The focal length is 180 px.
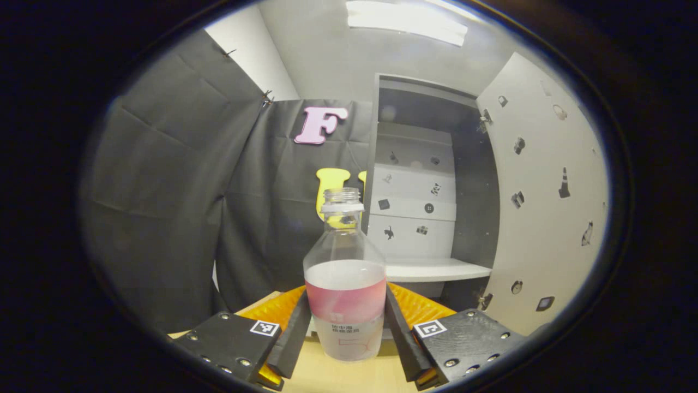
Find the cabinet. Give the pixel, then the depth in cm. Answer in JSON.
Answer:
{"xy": [431, 180], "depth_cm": 67.1}

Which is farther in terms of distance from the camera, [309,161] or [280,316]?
[309,161]

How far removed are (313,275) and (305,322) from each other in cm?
4.6

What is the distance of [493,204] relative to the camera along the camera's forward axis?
0.38m

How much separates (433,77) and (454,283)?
2456mm

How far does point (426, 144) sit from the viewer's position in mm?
715

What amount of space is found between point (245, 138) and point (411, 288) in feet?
4.19

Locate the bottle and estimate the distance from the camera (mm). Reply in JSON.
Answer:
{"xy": [344, 284], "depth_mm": 93}

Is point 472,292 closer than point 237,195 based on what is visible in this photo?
Yes

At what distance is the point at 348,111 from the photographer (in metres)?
1.04

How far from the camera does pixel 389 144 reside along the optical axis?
2.401 feet

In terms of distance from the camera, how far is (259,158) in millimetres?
888

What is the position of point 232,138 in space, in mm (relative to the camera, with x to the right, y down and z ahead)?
(-688, -405, 824)

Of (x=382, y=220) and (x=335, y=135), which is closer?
(x=382, y=220)

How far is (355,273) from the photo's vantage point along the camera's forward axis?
0.316 ft

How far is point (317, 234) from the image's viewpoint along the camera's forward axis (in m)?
0.81

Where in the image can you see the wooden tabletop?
(349, 376)

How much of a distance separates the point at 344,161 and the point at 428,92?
584 mm

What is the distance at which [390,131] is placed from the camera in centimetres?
74.8

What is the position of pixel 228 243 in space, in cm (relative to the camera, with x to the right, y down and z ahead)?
(-65.9, 28.5, 77.1)
